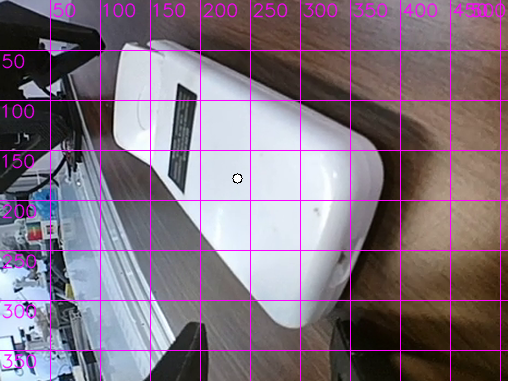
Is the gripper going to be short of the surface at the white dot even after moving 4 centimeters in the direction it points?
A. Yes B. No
B

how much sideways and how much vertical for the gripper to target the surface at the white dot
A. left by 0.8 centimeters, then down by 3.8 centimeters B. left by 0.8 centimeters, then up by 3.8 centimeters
B

